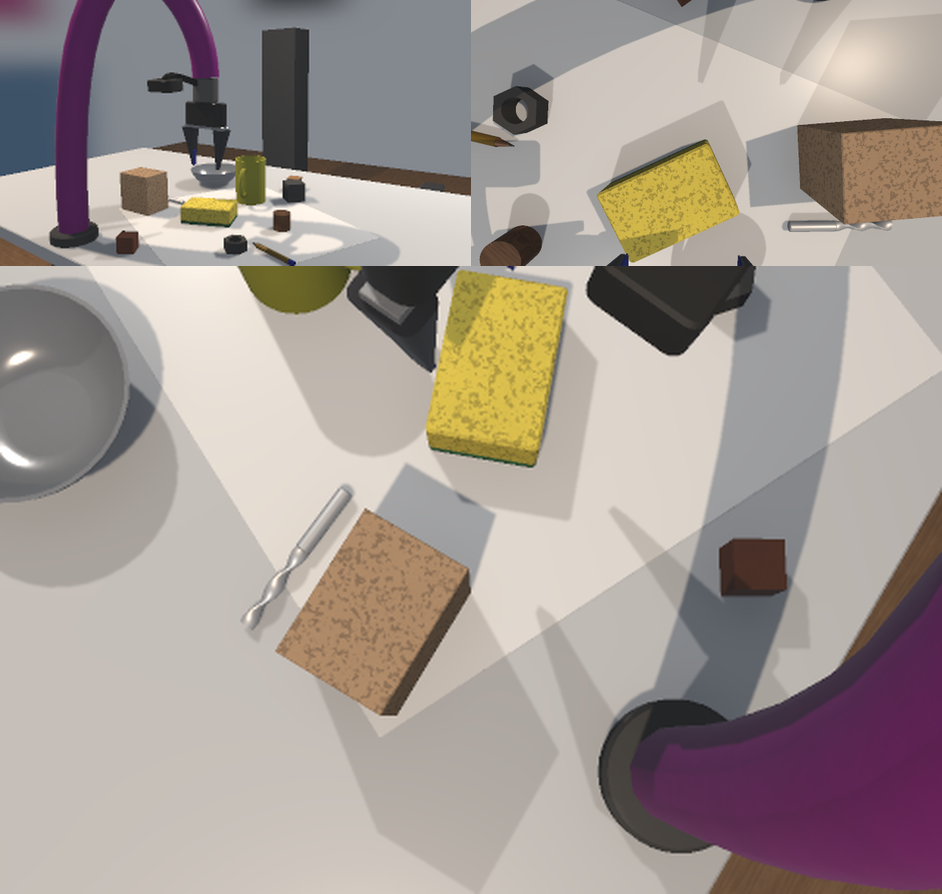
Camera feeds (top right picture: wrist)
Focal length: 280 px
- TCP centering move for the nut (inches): 6.7 left and 3.4 up
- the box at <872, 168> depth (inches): 7.7
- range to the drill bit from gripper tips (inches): 7.1
